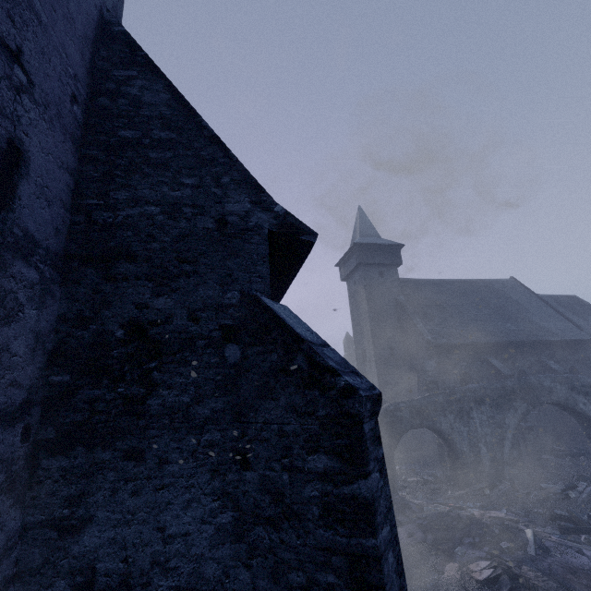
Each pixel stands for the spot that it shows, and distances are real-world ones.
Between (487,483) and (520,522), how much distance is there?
289 centimetres

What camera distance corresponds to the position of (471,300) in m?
23.6

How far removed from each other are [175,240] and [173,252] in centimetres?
17

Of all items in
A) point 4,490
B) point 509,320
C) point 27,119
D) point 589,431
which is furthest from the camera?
point 509,320

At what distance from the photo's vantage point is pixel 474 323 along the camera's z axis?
21.1m

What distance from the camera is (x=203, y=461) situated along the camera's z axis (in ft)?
10.3

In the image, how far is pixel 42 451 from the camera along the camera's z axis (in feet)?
9.59

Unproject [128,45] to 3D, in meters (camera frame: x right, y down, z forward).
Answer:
(-2.65, -3.98, 4.70)

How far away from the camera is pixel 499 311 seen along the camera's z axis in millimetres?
22734

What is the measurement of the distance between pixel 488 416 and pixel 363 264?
41.3 ft

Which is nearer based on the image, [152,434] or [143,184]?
[152,434]

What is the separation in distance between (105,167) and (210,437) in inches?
147

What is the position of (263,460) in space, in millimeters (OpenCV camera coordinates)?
(-331, 1715, 3074)

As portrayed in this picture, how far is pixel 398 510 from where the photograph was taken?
10.8 meters

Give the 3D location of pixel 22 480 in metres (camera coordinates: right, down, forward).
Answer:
(-2.52, 1.71, 2.73)

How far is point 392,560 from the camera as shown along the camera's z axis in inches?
103

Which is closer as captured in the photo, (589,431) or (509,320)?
(589,431)

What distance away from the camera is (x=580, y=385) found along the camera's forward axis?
48.9ft

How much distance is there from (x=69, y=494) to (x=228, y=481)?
1502 mm

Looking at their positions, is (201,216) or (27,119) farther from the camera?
(201,216)

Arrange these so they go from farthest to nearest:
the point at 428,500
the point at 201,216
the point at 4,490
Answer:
the point at 428,500 > the point at 201,216 > the point at 4,490

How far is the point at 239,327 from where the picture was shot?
360cm

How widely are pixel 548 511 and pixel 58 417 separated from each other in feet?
49.0
